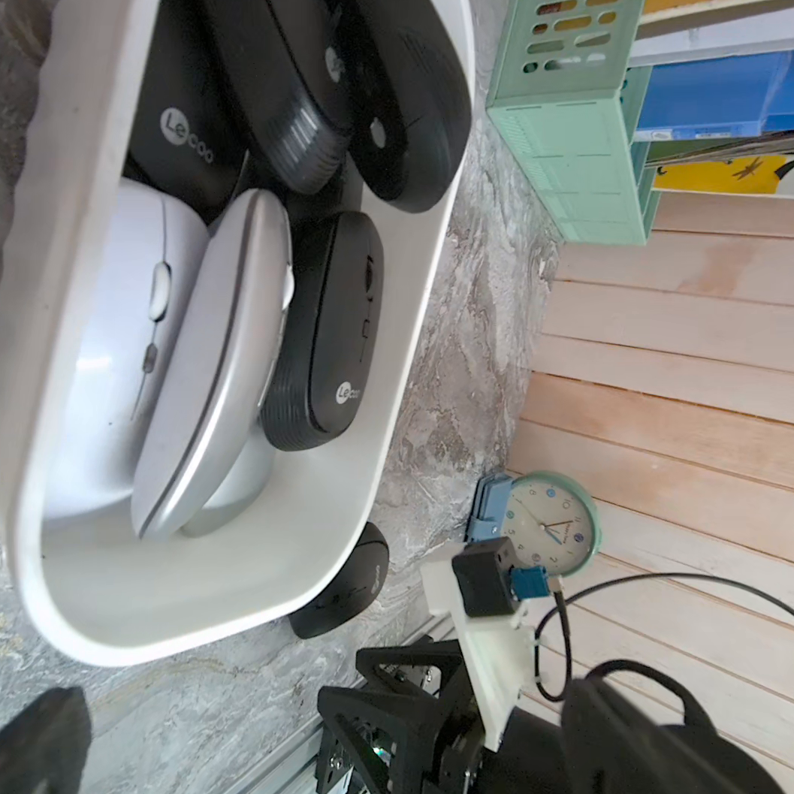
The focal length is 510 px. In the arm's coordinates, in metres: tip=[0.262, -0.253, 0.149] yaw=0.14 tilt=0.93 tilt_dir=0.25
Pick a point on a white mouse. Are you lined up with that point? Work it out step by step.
White mouse: at (159, 233)
Going straight down, the gripper lands at: (7, 484)
Error right in the image ≈ 0.035 m
Error up in the image ≈ 0.074 m
Image right, in the arm's axes = (cos(yaw), sin(yaw)) = (cos(0.14), sin(0.14)) = (0.990, 0.140)
Image up, in the arm's axes = (-sin(yaw), cos(yaw)) = (-0.140, 0.990)
Move = error right × image right + error up × image up = 0.035 × (0.990, 0.140) + 0.074 × (-0.140, 0.990) = (0.024, 0.078) m
New position = tip + move = (0.262, -0.253) + (0.024, 0.078) = (0.286, -0.175) m
Distance to move = √(0.024² + 0.078²) = 0.082 m
Lined up (within 0.02 m)? 0.082 ≥ 0.02, so no
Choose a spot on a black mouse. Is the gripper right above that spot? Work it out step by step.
Black mouse: at (354, 587)
Going straight down, the gripper lands at: (7, 484)
Error right in the image ≈ 0.169 m
Error up in the image ≈ -0.138 m
Image right, in the arm's axes = (cos(yaw), sin(yaw)) = (cos(0.14), sin(0.14)) = (0.990, 0.140)
Image up, in the arm's axes = (-sin(yaw), cos(yaw)) = (-0.140, 0.990)
Move = error right × image right + error up × image up = 0.169 × (0.990, 0.140) + (-0.138) × (-0.140, 0.990) = (0.187, -0.113) m
New position = tip + move = (0.262, -0.253) + (0.187, -0.113) = (0.449, -0.366) m
Distance to move = √(0.187² + (-0.113)²) = 0.218 m
Lined up (within 0.02 m)? 0.218 ≥ 0.02, so no
